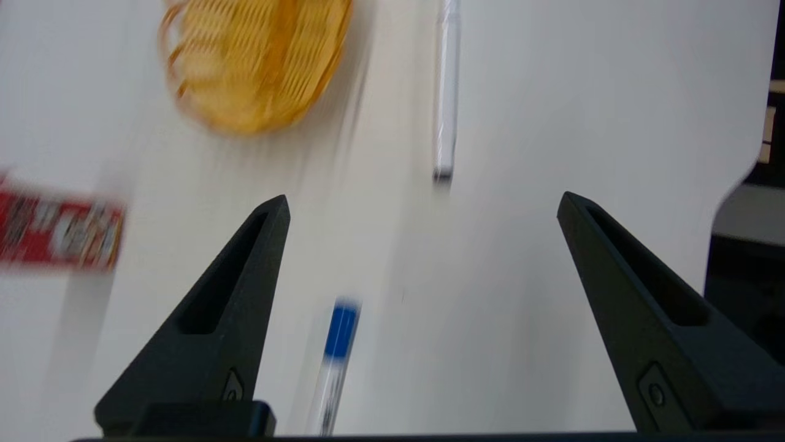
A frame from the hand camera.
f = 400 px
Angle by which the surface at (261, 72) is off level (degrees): 14
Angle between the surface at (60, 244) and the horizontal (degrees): 88
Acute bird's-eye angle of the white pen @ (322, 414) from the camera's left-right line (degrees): 77
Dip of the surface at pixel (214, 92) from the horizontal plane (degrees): 59
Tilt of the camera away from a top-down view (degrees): 9
